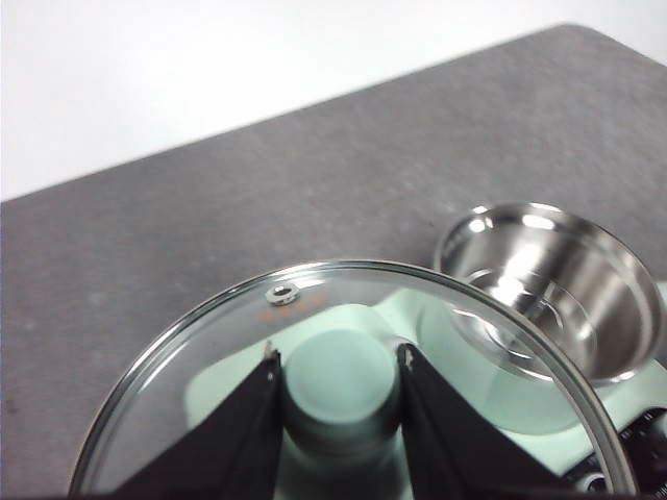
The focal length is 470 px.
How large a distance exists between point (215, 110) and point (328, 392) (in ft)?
1.969

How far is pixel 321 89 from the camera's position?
712 millimetres

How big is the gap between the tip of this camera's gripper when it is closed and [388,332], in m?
0.071

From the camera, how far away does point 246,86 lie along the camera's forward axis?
0.640 metres

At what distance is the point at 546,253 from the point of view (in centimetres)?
39.4

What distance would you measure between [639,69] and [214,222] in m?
0.758

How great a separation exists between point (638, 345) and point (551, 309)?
7.7 centimetres

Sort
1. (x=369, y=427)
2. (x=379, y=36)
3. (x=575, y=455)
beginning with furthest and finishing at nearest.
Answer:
(x=379, y=36)
(x=575, y=455)
(x=369, y=427)

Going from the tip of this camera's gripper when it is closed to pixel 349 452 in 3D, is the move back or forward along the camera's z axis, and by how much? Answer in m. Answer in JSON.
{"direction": "back", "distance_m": 0.018}

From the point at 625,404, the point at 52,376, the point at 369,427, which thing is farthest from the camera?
the point at 52,376

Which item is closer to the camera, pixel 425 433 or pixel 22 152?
pixel 425 433

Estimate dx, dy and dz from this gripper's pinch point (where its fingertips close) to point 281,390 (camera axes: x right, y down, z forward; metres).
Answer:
(-0.014, 0.001, -0.021)

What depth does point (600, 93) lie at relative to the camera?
760 millimetres

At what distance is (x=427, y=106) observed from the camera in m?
0.724

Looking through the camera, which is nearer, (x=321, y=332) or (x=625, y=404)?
(x=321, y=332)

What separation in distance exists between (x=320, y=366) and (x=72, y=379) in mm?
402

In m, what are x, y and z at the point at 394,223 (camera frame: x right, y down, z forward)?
(0.064, -0.032, 0.566)

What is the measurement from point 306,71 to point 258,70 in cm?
7.6

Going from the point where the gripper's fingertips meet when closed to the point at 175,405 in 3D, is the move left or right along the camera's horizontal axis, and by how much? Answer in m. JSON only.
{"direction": "left", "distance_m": 0.056}

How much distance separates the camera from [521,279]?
1.298ft

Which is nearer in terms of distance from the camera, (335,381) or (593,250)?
(335,381)

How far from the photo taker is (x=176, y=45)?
55.0cm

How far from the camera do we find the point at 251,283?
0.179 metres

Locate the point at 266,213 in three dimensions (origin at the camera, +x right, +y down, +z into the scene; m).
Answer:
(-0.091, -0.045, 0.570)

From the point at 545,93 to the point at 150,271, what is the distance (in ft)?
2.114

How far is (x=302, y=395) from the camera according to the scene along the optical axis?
4.20 inches

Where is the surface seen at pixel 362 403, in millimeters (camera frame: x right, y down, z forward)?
(5, 34, 105)
